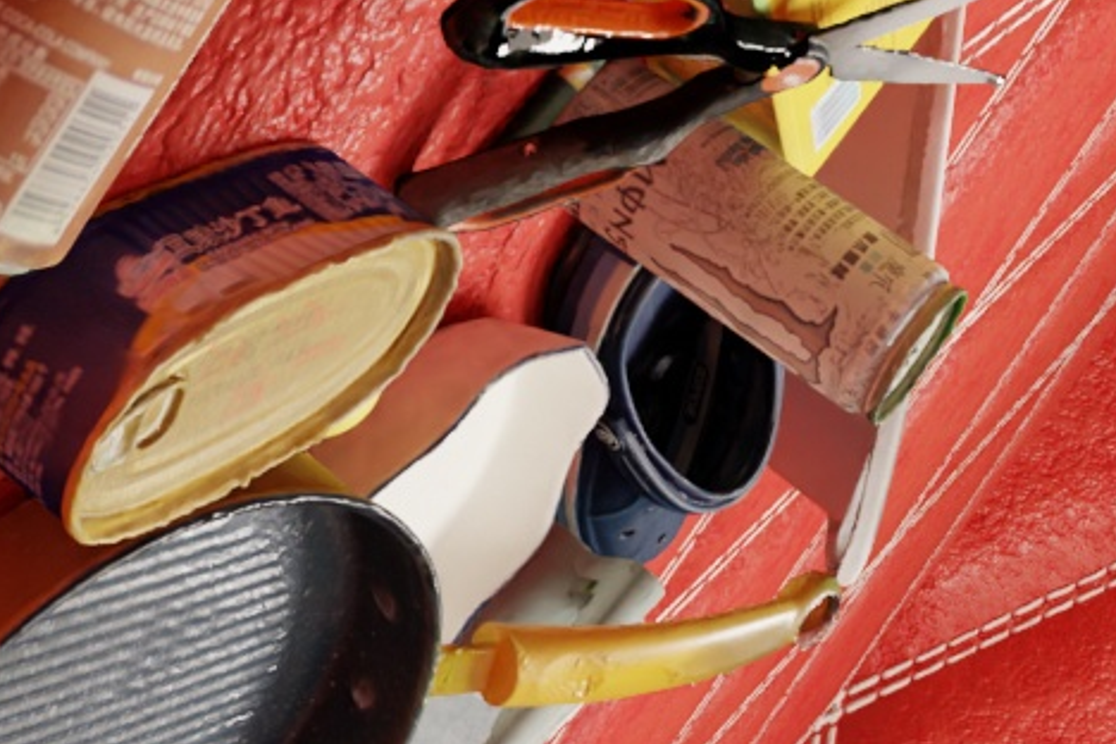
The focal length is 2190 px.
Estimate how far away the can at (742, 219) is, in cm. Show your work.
Edge pixels: (568, 106), (930, 363)
Physical span ≈ 15.1 cm
Span in the image = √((930 − 568)² + (363 − 106)²) = 444 px
Distance from the camera = focal length × physical span ÷ span in the image = 2190 × 15.1 ÷ 444 = 74.5 cm
